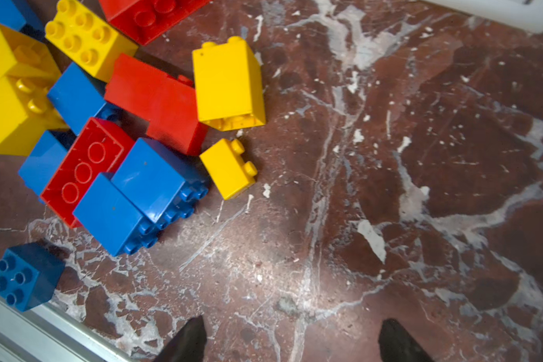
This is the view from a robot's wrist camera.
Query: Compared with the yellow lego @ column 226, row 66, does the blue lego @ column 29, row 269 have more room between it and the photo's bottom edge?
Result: No.
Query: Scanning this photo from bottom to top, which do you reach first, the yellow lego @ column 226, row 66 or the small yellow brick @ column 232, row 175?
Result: The small yellow brick.
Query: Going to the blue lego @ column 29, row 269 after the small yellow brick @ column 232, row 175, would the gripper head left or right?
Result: Left.
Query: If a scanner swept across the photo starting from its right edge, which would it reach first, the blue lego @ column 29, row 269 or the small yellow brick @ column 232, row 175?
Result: The small yellow brick.
